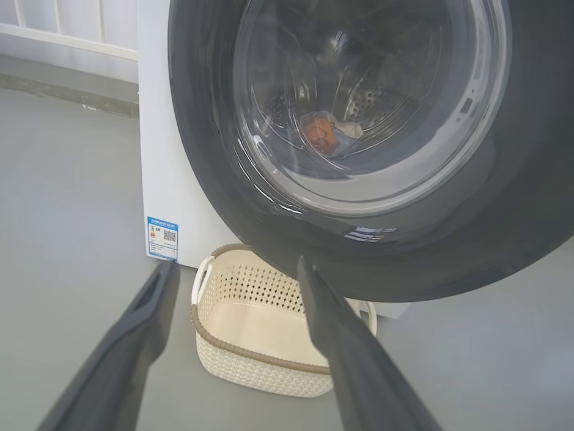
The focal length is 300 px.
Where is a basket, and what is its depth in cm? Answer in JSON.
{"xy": [261, 366], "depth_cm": 40.2}
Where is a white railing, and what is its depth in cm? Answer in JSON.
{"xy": [49, 37], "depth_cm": 109.1}
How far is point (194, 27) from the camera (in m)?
0.355
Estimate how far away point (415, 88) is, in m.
0.395
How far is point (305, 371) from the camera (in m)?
0.384
